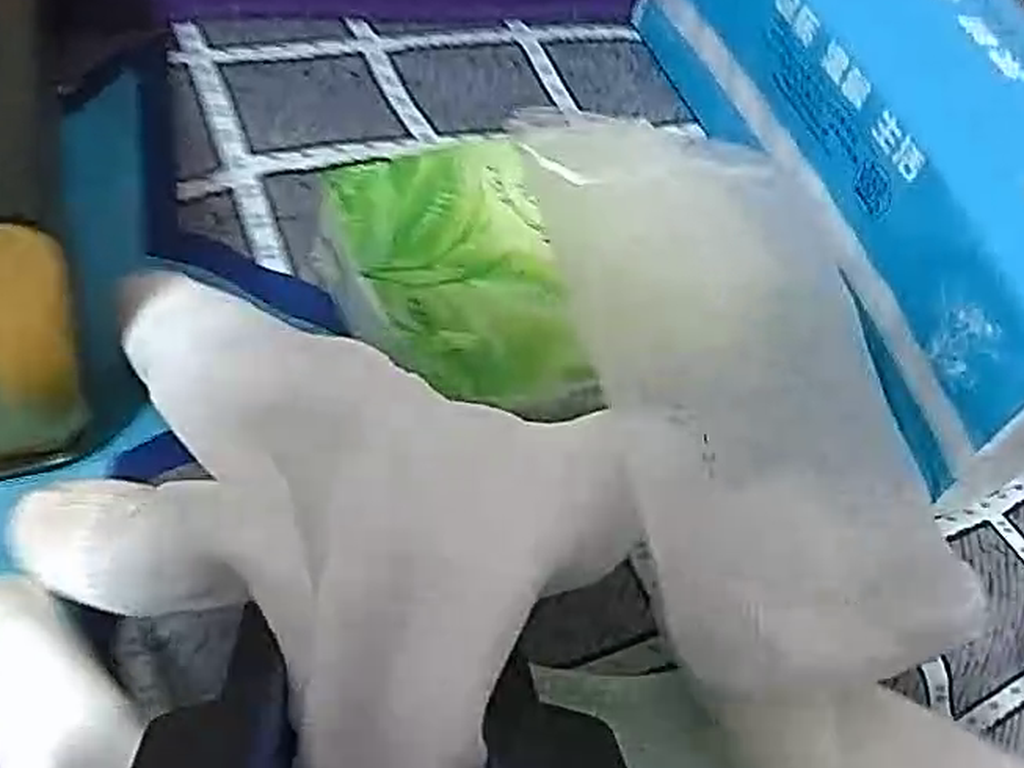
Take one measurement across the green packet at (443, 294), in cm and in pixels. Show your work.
Physical size ≈ 3.7 cm
Opposite edges: (349, 323), (555, 261)
Size in pixels = √((555 − 349)² + (323 − 261)²) = 215 px
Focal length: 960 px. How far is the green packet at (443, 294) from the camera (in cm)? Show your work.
Distance from the camera = focal length × physical size / size in pixels = 960 × 3.7 / 215 = 16.5 cm
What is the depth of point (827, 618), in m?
0.116
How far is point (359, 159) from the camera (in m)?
0.202
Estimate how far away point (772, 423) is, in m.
0.138
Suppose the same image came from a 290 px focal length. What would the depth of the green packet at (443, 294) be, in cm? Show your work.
Distance from the camera = focal length × physical size / size in pixels = 290 × 3.7 / 215 = 5.0 cm
